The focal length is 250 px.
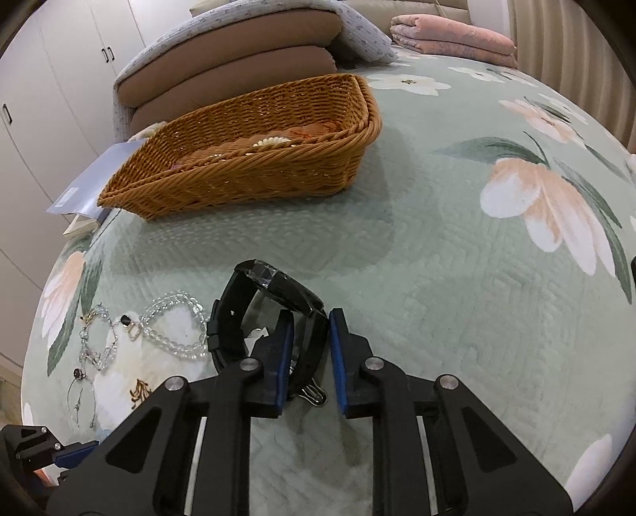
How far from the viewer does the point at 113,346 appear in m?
0.144

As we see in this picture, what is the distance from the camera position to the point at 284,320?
0.357 feet

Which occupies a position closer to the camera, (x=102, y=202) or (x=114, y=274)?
(x=102, y=202)

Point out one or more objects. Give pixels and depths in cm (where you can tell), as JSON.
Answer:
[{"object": "black watch", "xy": [270, 314], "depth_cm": 14.1}, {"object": "folded pink blanket", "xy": [453, 40]}, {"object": "floral quilt", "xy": [457, 278], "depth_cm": 12.9}, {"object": "wicker basket", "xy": [247, 175]}]

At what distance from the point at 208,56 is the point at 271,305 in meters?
0.630

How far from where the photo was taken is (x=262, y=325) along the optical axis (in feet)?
0.454

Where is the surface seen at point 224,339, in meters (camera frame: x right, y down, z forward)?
(-0.045, 0.046, 0.120)

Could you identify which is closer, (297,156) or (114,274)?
(297,156)

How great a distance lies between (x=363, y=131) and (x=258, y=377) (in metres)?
0.136

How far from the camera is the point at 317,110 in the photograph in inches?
10.23

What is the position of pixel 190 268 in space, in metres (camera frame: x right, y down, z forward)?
(-0.095, 0.011, 0.178)

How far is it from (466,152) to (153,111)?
721mm

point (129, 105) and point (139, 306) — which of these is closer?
point (139, 306)

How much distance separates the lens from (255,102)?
10.30 inches

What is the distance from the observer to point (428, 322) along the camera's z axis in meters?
0.118

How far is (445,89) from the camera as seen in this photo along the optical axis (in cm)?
35.1

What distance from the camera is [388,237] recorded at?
0.520ft

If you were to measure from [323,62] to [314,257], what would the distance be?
55.8 cm
